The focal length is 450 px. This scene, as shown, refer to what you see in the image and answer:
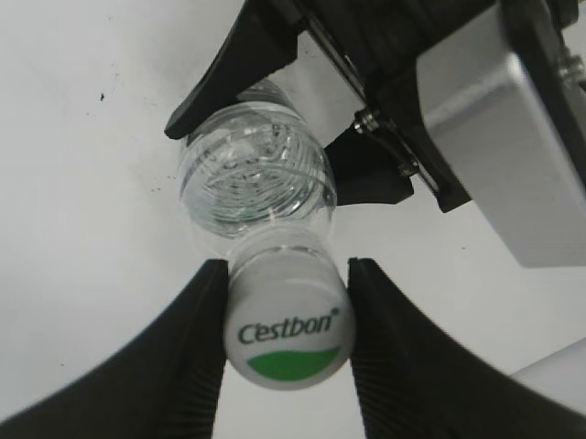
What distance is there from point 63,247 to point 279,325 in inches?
8.43

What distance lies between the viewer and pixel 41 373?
30.2 cm

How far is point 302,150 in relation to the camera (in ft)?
0.54

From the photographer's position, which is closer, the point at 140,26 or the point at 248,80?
the point at 248,80

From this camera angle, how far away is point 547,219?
0.11 m

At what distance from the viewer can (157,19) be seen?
0.755 feet

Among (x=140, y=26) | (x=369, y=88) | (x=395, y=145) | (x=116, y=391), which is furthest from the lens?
(x=140, y=26)

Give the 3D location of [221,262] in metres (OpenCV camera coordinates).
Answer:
(-0.019, 0.016, 0.116)

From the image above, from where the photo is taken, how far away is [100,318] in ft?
0.97

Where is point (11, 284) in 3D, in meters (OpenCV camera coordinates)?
(-0.170, 0.049, 0.271)

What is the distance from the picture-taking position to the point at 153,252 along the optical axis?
0.28m

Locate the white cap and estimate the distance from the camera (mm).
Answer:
[288,330], 102 mm

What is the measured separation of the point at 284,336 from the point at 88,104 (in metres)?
0.19

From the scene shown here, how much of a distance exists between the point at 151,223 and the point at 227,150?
0.441 feet

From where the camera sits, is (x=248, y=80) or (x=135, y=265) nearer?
(x=248, y=80)

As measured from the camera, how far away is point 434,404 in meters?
0.06

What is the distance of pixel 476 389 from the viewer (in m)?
0.07

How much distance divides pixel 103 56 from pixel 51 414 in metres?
0.21
